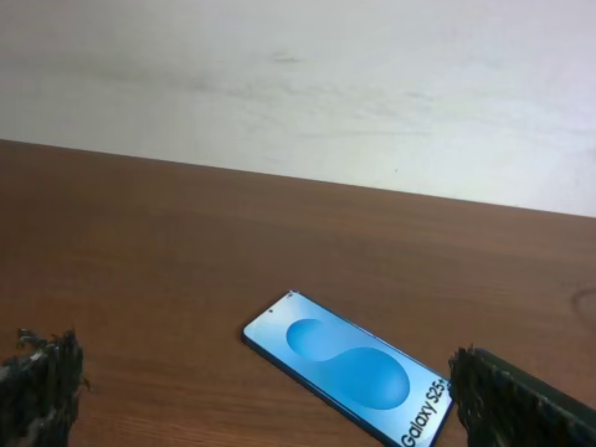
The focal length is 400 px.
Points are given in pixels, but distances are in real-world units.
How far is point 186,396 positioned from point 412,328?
0.672 ft

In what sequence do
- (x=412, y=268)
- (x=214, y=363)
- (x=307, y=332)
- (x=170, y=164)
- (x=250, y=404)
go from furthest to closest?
(x=170, y=164)
(x=412, y=268)
(x=307, y=332)
(x=214, y=363)
(x=250, y=404)

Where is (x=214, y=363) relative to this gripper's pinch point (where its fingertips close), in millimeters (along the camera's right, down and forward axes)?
(-58, 73, 208)

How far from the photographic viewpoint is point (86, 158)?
599 mm

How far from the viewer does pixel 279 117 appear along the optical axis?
0.585 m

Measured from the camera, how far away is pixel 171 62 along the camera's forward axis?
55.4 cm

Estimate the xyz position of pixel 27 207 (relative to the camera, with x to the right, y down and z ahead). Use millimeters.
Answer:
(-319, -18, 457)

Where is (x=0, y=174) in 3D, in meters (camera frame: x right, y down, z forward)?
(-0.403, -0.067, 0.521)

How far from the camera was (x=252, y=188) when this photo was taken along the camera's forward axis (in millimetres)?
581

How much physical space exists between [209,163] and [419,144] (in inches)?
12.44

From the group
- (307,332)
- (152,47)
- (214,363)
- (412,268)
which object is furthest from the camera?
(152,47)

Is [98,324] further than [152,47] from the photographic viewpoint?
No

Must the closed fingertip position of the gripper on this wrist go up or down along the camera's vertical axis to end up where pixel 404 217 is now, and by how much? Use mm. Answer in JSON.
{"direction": "up", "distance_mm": 42}

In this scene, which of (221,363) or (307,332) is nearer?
(221,363)

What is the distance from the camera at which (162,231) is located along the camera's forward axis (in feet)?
1.484

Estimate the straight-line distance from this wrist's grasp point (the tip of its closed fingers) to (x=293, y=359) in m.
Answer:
0.233

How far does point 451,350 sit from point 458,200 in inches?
13.22

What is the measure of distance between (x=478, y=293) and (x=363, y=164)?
263 mm

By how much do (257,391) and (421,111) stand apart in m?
0.445

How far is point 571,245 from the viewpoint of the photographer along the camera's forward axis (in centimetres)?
55.0

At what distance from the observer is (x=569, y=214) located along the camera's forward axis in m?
0.637

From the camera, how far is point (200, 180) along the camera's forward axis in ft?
1.903

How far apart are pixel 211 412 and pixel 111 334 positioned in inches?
4.29

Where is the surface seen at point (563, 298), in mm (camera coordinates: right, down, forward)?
(280, 80, 439)

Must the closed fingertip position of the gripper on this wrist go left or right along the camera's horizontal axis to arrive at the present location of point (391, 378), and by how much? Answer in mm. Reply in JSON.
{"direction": "right", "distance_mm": 78}

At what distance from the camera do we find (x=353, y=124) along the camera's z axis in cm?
58.5

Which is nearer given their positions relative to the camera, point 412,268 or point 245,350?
point 245,350
